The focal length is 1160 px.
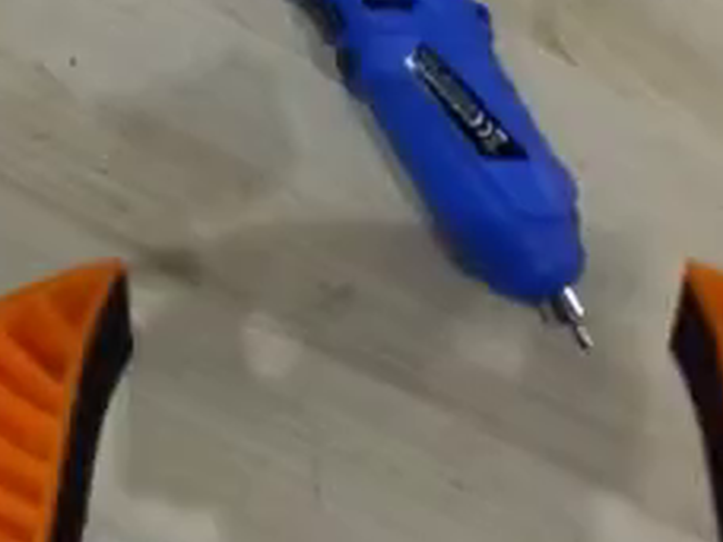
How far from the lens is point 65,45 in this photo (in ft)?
1.34

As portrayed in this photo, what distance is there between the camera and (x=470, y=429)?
43.9cm

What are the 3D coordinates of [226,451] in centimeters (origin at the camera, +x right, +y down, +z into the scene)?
(-4.9, 6.5, 42.4)

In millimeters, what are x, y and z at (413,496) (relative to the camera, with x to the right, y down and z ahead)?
(20, 84, 436)

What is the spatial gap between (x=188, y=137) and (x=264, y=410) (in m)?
0.10

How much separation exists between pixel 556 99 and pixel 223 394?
0.17 meters

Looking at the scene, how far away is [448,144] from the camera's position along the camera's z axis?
0.39m

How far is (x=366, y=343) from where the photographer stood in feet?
1.42

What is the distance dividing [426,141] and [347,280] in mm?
66

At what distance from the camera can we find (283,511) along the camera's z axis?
42.8cm

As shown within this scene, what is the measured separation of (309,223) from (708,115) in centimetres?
16.4

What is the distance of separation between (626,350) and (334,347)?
11.4cm

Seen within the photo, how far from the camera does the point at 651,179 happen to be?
0.45 metres

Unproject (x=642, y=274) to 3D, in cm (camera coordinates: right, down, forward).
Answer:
(10.9, 0.1, 45.0)

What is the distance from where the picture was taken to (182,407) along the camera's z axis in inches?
16.55

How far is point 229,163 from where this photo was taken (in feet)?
1.38

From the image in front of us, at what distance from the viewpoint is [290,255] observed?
16.76 inches

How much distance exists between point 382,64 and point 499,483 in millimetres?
165
